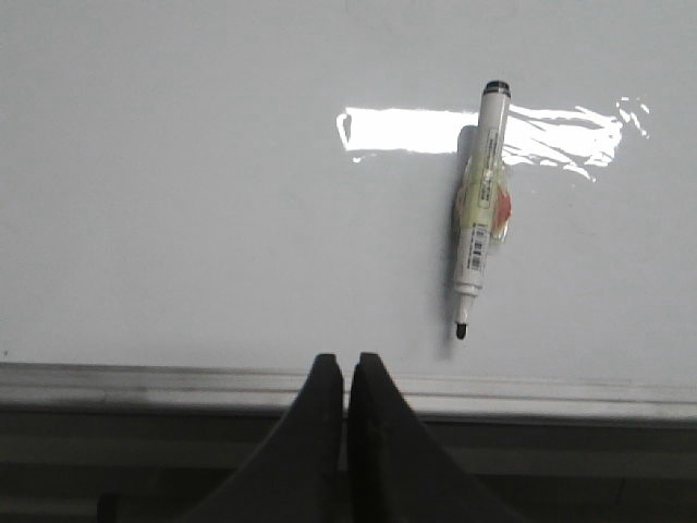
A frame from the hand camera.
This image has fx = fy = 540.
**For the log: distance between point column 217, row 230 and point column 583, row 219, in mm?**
About 207 mm.

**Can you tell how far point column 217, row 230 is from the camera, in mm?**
About 288 mm.

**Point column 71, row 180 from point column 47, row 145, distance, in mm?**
About 24 mm.

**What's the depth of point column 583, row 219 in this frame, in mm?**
About 311 mm.

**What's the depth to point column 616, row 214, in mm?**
About 314 mm.

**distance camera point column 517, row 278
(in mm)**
About 298 mm.

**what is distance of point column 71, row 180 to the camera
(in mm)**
About 286 mm.

